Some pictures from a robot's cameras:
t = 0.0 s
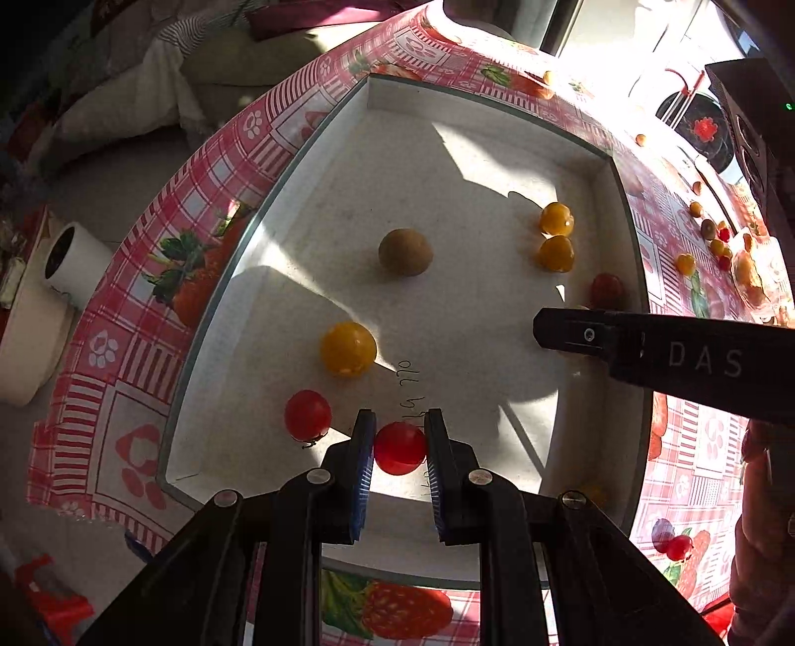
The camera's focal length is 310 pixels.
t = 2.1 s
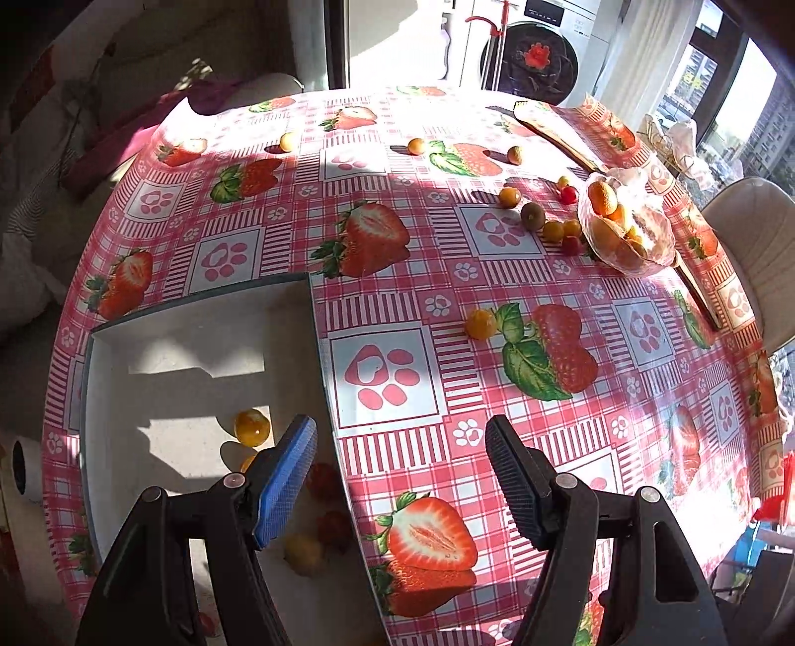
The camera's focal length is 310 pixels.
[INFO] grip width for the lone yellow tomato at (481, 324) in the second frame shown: 0.9 inches
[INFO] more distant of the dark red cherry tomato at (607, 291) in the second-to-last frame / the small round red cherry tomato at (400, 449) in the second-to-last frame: the dark red cherry tomato
